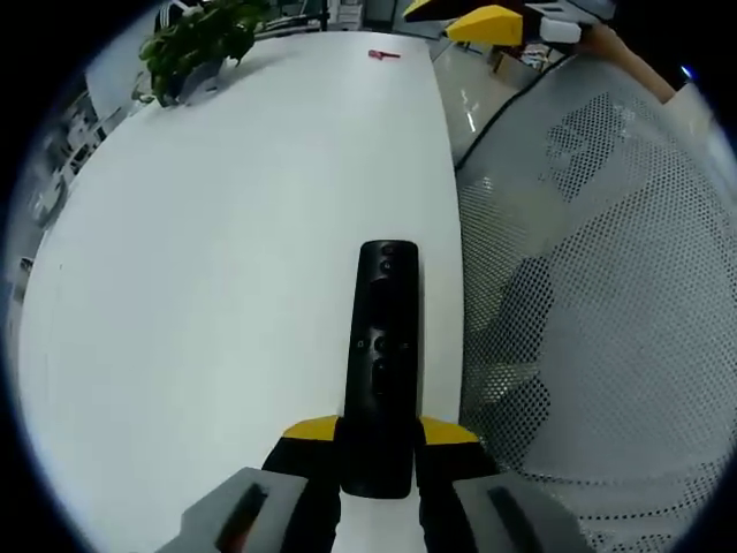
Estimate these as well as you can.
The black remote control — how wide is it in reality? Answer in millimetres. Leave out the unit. 36
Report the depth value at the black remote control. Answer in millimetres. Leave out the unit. 104
